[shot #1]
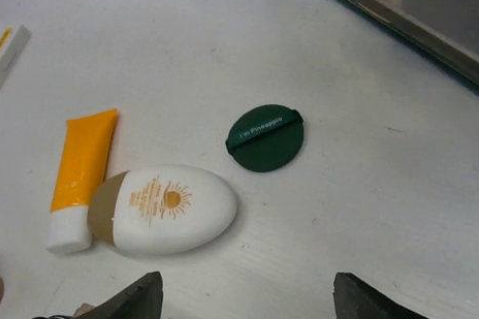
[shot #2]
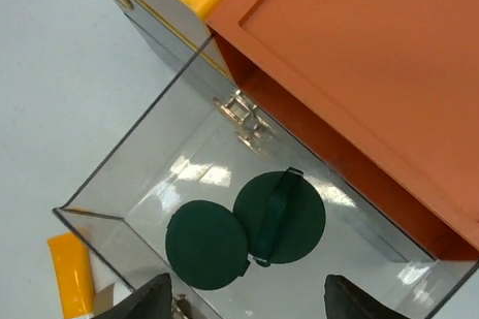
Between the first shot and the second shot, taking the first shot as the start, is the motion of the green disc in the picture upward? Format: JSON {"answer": "no"}
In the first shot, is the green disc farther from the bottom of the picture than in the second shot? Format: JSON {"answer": "yes"}
